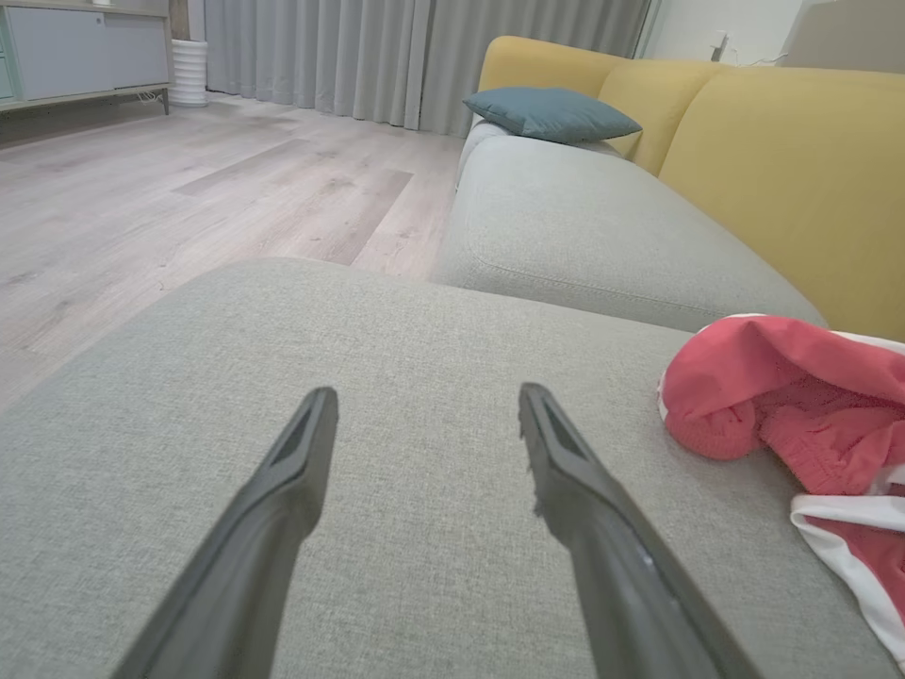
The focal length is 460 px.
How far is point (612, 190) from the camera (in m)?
0.951
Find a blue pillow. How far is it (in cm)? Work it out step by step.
Location: (548, 113)
Edge pixels: (465, 99), (641, 130)
Apparent size = sqrt((641 - 465)^2 + (130 - 99)^2) = 179 px
True size: about 65.0 cm
Distance from the camera = focal length * true size / apparent size = 460 * 65.0 / 179 = 167.0 cm
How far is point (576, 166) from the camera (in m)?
1.117
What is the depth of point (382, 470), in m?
0.238
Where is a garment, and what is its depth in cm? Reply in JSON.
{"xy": [849, 425], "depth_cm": 23.6}
